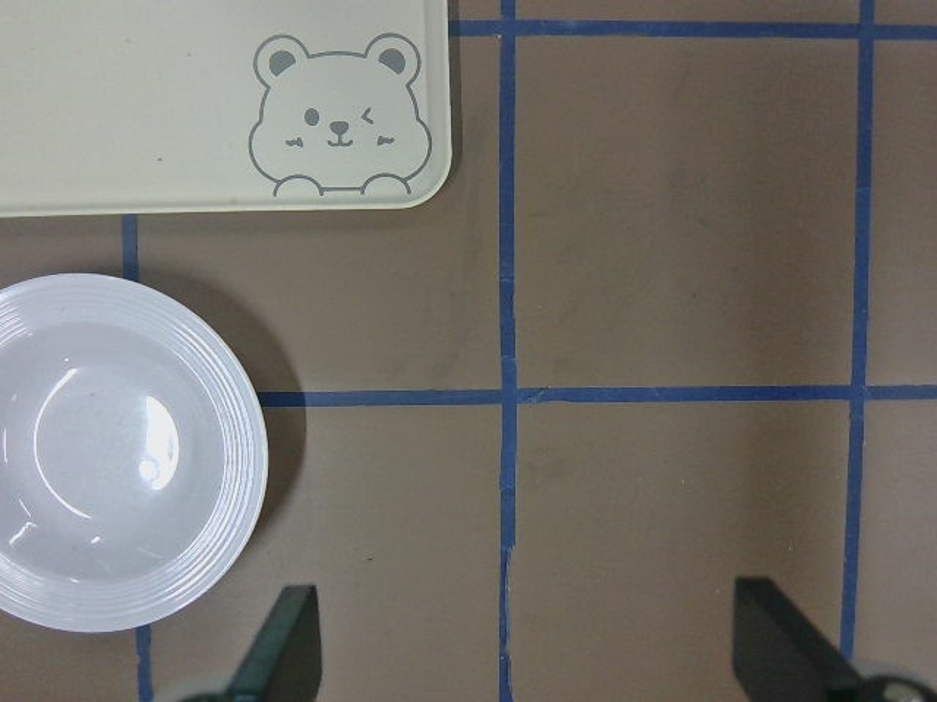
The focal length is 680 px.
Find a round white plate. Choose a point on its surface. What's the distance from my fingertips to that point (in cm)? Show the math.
Where the fingertips would meet: at (521, 595), depth: about 16.0 cm
Round white plate: at (117, 452), depth: about 44.9 cm
Ahead = object depth - fingertip depth = 44.9 - 16.0 = 28.9 cm
Right of the fingertips: about -24.5 cm
Down from the fingertips: about 1.0 cm
Total distance = sqrt(ahead^2 + right^2 + down^2) = sqrt(28.9^2 + (-24.5)^2 + 1.0^2) = 37.9 cm
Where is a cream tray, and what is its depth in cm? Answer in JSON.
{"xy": [147, 104], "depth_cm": 43.3}
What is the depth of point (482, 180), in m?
0.45
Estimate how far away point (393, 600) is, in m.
0.47
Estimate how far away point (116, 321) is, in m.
0.42
